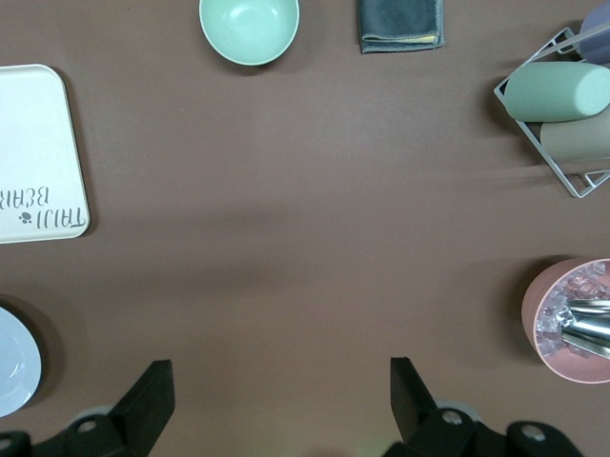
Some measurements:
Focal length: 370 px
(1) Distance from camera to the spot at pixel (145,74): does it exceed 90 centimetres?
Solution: No
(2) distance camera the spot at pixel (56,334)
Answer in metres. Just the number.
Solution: 0.632
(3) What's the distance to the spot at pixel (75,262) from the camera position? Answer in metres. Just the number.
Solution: 0.608
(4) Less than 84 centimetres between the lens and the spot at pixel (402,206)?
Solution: Yes
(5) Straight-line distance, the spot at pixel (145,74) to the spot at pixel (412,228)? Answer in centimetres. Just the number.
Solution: 47.8
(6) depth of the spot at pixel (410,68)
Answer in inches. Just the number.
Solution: 21.8
